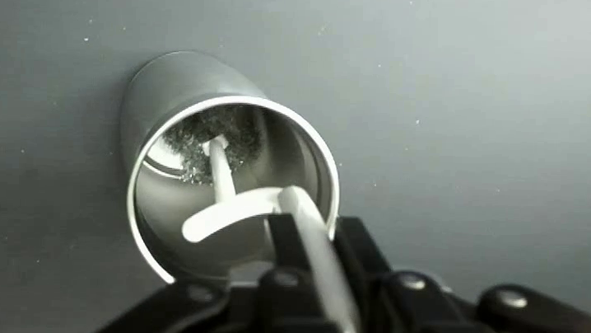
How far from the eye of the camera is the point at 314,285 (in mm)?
127

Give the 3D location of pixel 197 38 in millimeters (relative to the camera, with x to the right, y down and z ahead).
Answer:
(-73, -95, 445)

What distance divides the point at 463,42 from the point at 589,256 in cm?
23.5

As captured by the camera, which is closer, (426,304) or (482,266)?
(426,304)

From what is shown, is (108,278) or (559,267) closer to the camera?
(108,278)

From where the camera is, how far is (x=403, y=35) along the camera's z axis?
1.593 feet

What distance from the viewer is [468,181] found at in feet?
1.74

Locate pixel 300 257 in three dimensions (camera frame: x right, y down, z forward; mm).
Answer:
(1, 21, 142)

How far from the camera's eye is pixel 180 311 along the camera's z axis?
11.1 cm

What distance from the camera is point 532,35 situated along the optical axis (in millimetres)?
514

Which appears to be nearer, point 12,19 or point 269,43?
point 12,19

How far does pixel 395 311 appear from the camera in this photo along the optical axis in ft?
0.40

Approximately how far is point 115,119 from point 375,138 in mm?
207

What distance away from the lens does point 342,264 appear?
0.509ft

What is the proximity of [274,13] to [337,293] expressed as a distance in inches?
13.63

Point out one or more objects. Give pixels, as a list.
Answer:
- brush handle (254, 201)

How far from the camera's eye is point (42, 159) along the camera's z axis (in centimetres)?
43.5

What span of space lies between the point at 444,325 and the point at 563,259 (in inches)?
20.25
